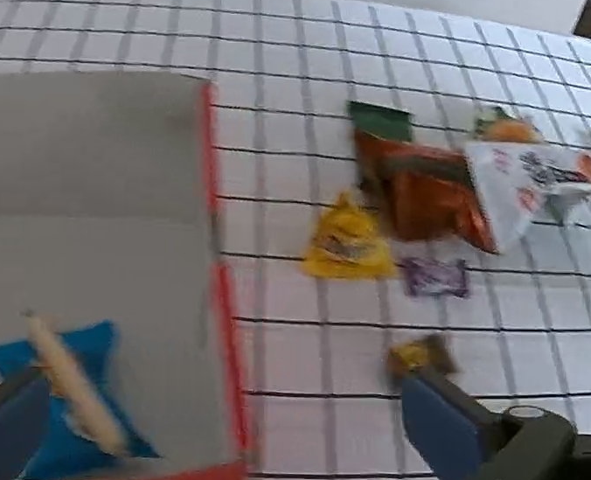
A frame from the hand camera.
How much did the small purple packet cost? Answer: I can't tell the price of the packet from the photo.
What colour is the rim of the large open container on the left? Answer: Red
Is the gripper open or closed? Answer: Open
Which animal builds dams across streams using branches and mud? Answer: Beavers build dams across streams using branches and mud.
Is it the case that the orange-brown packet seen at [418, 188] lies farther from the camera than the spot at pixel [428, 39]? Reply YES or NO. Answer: NO.
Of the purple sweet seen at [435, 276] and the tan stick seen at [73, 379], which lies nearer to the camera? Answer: tan stick
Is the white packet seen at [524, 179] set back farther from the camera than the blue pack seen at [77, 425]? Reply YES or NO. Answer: YES.
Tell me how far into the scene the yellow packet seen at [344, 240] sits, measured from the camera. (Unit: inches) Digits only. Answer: 15.3
